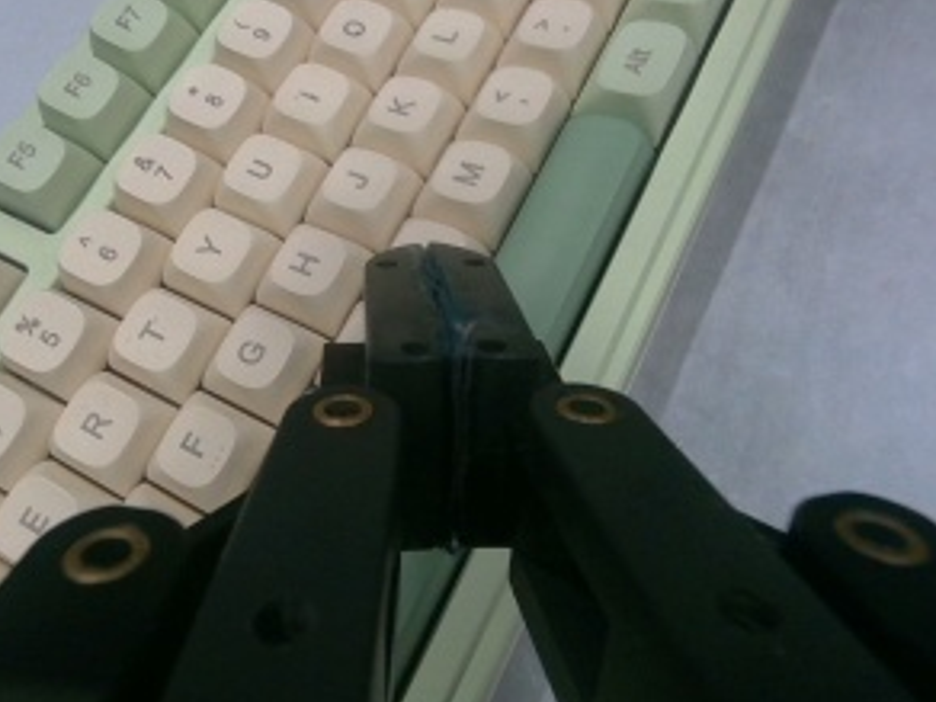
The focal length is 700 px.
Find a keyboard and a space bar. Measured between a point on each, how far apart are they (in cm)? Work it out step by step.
Keyboard: pixel (290, 117), depth ≈ 13.9 cm
Space bar: pixel (588, 181), depth ≈ 12.5 cm
Offset across the image ≈ 5.8 cm
Depth offset = 13.9 - 12.5 = 1.4 cm
Total distance = √(offset across the image² + depth offset²) = √(5.8² + 1.4²) = 6.0 cm
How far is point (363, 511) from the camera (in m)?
0.064
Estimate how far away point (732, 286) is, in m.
0.141
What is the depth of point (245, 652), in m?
0.050
